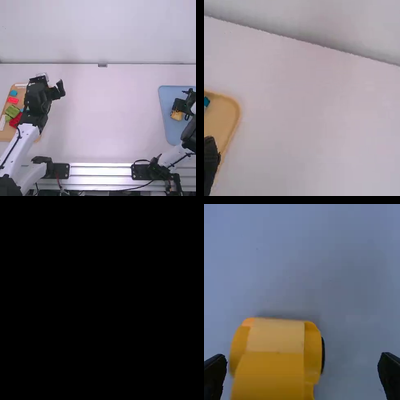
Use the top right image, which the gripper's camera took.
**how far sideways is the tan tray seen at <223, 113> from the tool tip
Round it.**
From here, 15 cm left.

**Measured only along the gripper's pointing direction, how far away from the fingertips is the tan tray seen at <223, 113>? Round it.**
That'd be 20 cm.

